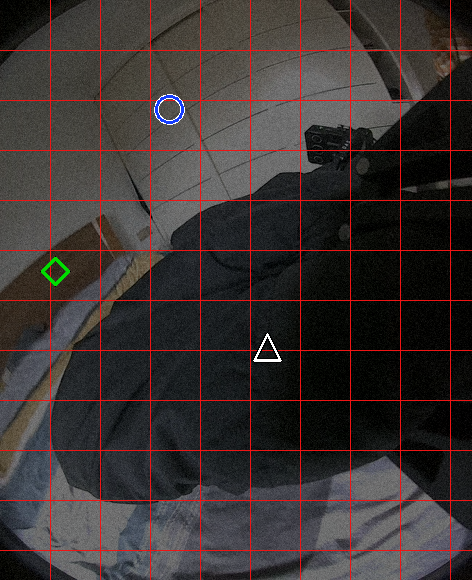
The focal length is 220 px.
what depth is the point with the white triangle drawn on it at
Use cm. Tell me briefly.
About 7.2 cm from the camera.
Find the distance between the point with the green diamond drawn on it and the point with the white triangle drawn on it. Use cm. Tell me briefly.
I'd say 148.7 cm.
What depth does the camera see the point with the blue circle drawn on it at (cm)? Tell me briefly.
About 113.9 cm from the camera.
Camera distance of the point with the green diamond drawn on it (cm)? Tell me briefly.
I'd say 99.0 cm.
